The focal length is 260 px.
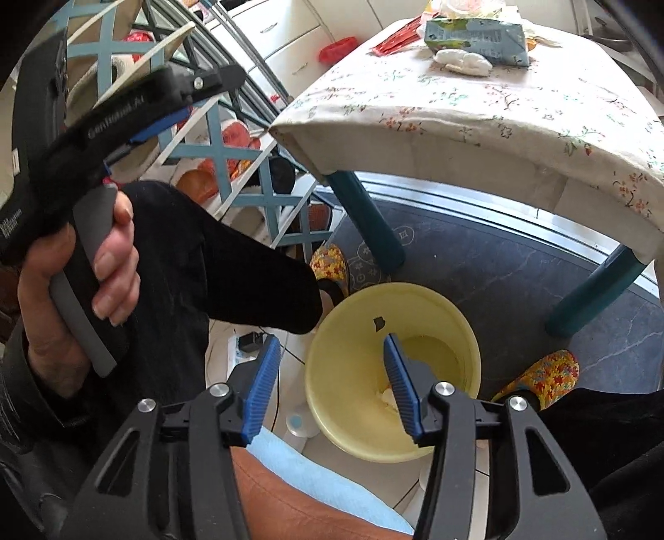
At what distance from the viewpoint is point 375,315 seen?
0.38 m

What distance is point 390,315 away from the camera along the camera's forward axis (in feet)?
1.28

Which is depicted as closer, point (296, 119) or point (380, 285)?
point (296, 119)

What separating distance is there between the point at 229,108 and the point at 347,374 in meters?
0.63

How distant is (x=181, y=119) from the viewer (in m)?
0.16

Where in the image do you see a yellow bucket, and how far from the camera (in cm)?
[344,374], 38.9 cm

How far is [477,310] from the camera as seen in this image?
474mm

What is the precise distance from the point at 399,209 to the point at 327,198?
244mm

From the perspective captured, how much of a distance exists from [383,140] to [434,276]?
40.7 centimetres

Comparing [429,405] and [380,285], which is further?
[380,285]

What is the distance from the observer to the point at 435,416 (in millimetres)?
66

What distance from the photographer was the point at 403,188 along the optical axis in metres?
0.69

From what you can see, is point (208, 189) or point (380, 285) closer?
point (380, 285)

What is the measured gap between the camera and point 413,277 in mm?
574

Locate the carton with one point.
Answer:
[477, 37]

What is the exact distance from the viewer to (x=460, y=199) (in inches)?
23.28

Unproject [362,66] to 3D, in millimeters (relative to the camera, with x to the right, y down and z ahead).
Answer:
(43, -306, 273)

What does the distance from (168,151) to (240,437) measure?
43.5 centimetres

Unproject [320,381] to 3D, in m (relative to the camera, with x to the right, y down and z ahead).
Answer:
(-0.016, 0.139, 0.329)
